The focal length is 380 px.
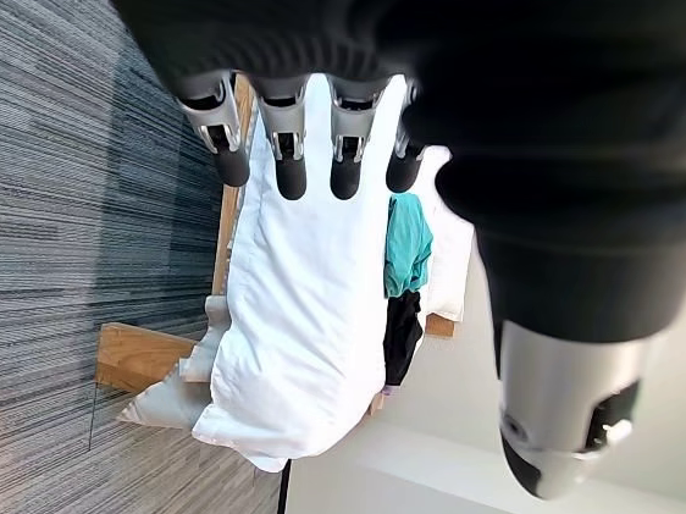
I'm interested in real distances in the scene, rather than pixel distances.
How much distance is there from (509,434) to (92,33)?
3.277ft

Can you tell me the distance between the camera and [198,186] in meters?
1.106

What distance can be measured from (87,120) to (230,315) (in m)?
0.493

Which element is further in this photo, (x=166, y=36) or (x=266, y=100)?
(x=266, y=100)

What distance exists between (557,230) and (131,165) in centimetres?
100.2

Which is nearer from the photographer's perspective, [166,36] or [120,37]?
[166,36]

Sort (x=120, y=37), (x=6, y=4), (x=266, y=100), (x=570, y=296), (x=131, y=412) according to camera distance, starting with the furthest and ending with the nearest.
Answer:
(x=120, y=37) > (x=131, y=412) > (x=6, y=4) > (x=266, y=100) > (x=570, y=296)

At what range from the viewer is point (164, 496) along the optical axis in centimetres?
114.3

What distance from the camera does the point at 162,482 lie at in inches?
44.71

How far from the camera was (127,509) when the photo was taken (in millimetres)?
1010

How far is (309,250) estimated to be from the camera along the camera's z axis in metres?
0.679

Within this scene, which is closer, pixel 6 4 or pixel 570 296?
pixel 570 296

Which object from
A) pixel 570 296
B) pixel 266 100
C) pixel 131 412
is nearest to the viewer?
pixel 570 296

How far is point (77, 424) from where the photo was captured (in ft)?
2.744

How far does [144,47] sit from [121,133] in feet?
3.052

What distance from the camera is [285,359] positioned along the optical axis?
2.196 feet

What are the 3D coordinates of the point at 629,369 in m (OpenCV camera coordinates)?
(0.050, 0.020, 0.066)

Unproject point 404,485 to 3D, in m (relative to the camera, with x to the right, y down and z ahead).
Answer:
(0.310, 1.154, 1.866)

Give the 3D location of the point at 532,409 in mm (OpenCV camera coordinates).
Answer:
(39, 32, 77)

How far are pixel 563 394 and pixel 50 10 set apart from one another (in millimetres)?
967

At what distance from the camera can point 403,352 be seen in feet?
2.967

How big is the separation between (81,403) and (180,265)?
40.2 cm

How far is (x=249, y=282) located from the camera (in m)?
0.700
